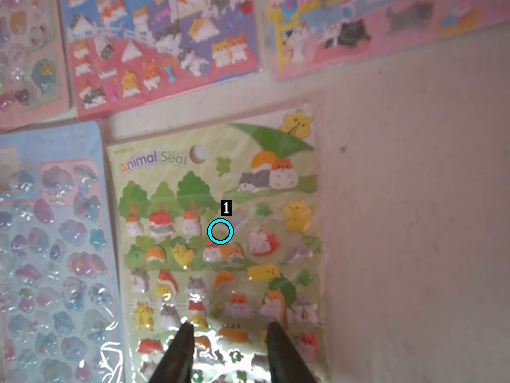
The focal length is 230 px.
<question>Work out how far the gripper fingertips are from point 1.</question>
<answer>around 1.6 inches</answer>
